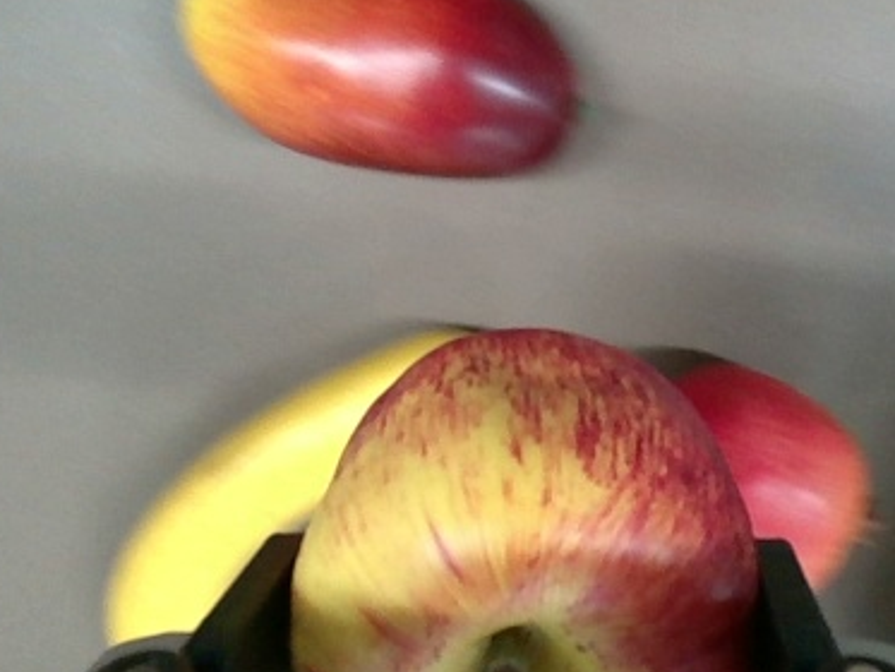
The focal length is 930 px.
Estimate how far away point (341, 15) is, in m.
0.261
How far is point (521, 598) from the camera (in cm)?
12.6
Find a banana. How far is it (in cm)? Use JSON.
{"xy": [260, 481], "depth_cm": 30.5}
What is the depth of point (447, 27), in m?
0.263
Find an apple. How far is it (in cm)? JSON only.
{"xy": [526, 572], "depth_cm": 12.5}
